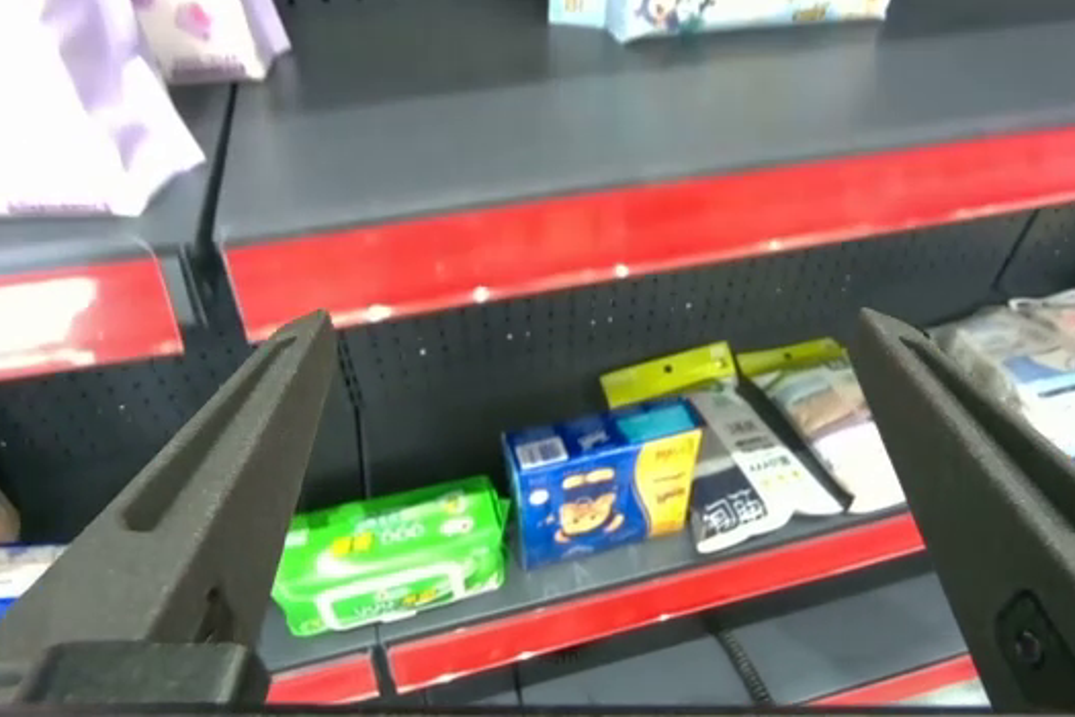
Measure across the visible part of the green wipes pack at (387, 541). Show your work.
True size ≈ 10.4 cm
Edges: (378, 499), (403, 617)
Size in pixels = sqrt((403 - 378)^2 + (617 - 499)^2) = 121 px
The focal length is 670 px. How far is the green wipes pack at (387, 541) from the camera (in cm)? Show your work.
Distance = focal length * true size / size in pixels = 670 * 10.4 / 121 = 57.6 cm
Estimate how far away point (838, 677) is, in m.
0.927
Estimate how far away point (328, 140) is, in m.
0.351
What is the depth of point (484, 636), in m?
0.589
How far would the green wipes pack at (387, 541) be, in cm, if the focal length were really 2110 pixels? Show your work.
Distance = focal length * true size / size in pixels = 2110 * 10.4 / 121 = 181.4 cm
